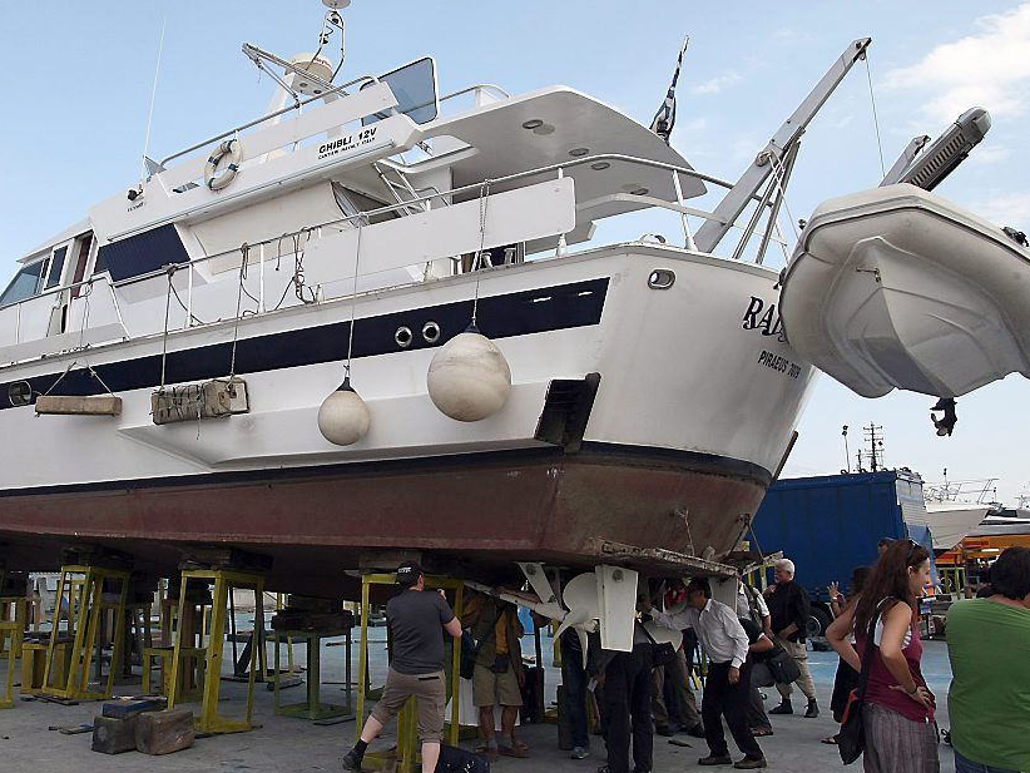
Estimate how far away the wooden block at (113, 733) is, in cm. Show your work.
Endpoints: (91, 735), (136, 735)
Actual size ≈ 30.0 cm
Apparent size = 136 − 91 = 45 px
Focal length ≈ 940 px
Depth = focal length × actual size / apparent size = 940 × 30.0 / 45 = 626.7 cm
